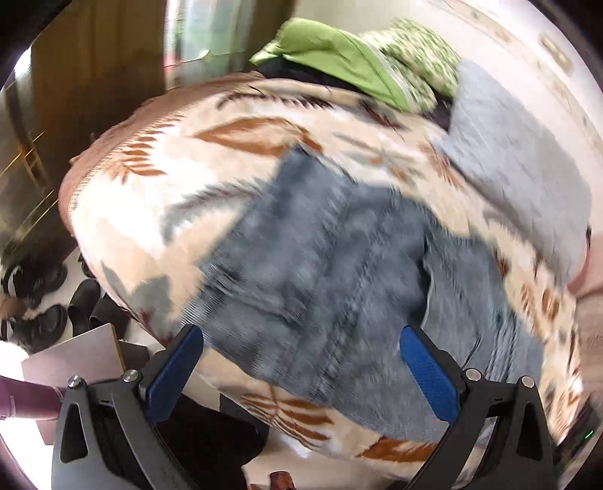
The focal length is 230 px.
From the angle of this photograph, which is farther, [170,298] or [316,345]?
[170,298]

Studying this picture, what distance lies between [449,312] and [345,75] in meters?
0.509

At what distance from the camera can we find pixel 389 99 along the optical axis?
1.385 feet

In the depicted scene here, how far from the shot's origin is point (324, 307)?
14.9 centimetres

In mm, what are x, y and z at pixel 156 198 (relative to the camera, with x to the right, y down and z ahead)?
(-141, -59, 190)

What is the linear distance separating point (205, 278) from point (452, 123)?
67.7cm

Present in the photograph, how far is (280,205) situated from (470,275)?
234 mm

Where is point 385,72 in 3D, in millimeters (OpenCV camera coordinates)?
(193, -426, 372)

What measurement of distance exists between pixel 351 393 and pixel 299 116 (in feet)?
1.238

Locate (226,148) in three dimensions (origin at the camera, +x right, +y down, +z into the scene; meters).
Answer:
(-0.087, -0.130, 0.239)

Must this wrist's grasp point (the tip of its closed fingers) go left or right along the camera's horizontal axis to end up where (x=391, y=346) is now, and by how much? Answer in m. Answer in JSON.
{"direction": "right", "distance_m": 0.062}

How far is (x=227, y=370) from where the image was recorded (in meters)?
0.151

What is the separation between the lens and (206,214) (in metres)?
0.193

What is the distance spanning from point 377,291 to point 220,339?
108mm

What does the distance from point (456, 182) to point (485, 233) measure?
0.126m

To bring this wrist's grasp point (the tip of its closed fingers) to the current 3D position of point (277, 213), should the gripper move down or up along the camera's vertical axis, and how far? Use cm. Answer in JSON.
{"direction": "up", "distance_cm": 7.0}

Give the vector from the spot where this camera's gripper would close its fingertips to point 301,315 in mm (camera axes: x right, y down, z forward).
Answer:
(1, 0, 9)

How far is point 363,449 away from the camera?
147mm

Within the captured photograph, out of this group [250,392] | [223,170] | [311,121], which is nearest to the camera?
[250,392]

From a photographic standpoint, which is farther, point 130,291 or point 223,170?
point 223,170

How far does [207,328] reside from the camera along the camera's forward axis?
117mm

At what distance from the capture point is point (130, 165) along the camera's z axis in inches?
7.94

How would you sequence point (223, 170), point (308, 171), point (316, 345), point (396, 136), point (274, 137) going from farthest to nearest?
point (396, 136) > point (274, 137) > point (223, 170) > point (308, 171) > point (316, 345)

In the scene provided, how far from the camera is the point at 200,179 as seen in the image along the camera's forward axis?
20.9 centimetres

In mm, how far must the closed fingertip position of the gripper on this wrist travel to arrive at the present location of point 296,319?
7

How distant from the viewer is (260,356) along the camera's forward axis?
4.58 inches

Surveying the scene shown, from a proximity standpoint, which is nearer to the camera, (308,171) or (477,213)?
(308,171)
